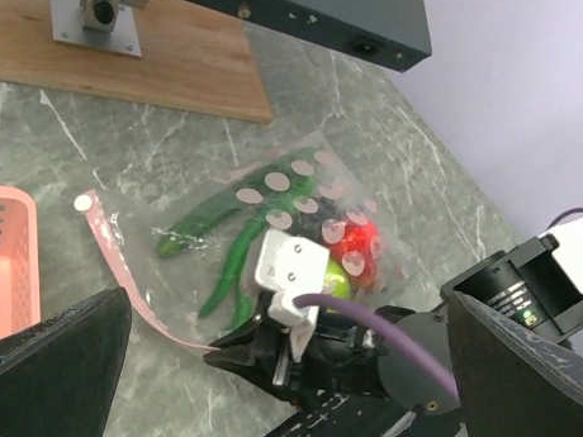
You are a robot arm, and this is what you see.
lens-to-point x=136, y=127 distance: 634 millimeters
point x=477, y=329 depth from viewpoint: 120 millimeters
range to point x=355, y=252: 553 millimeters
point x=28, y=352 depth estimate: 97 millimeters
